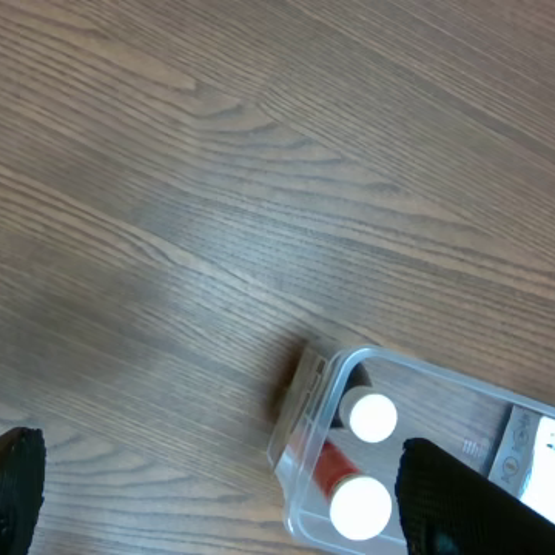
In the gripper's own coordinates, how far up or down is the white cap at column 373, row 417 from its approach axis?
Shift 5.2 in down.
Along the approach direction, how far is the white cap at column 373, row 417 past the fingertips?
6.3 in.
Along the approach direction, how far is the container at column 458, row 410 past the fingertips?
10.6 in.
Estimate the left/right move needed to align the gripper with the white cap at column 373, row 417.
It's 3.6 in right.
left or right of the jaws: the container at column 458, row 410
Should be right.
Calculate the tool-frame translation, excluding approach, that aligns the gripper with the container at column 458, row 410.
You'd move 8.2 in right and 8.7 in down.
